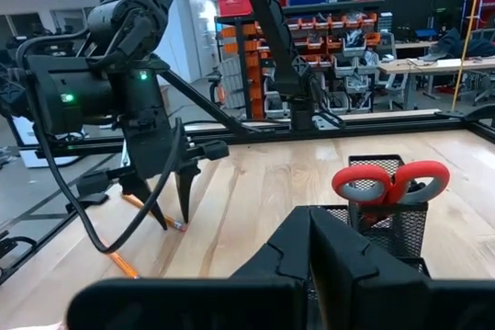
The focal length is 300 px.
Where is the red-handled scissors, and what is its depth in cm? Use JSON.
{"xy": [388, 192], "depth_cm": 21.3}
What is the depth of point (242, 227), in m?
0.389
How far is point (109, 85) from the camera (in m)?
0.323
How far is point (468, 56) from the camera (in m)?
2.343
